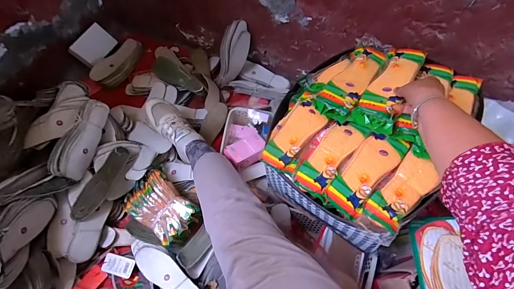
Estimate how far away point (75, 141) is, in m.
0.766
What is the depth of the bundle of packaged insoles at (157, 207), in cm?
76.0
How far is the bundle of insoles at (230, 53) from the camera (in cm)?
96.0
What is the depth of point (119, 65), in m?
1.036
